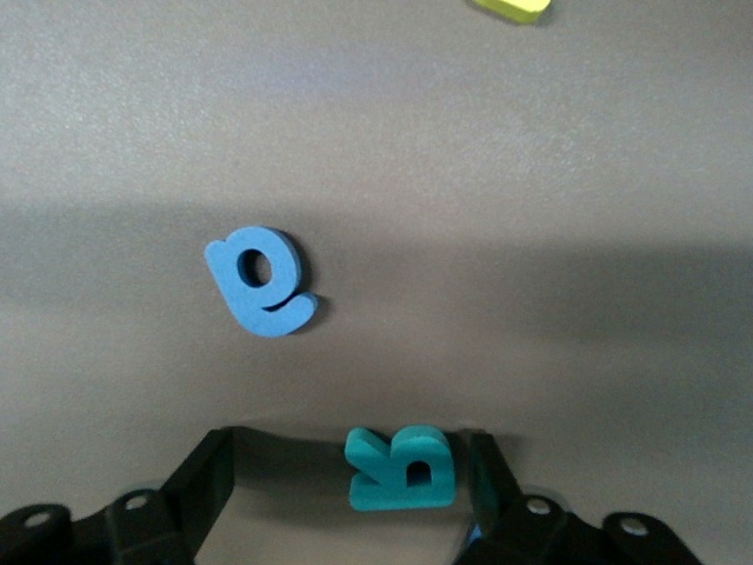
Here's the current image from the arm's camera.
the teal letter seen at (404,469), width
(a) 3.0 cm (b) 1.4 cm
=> (a) 3.0 cm
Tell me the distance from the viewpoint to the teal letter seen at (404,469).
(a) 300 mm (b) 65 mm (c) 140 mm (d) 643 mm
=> (c) 140 mm
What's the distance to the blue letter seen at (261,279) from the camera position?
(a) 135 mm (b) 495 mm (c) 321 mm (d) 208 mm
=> (a) 135 mm
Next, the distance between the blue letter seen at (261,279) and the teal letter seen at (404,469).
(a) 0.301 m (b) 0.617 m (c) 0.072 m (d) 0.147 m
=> (c) 0.072 m
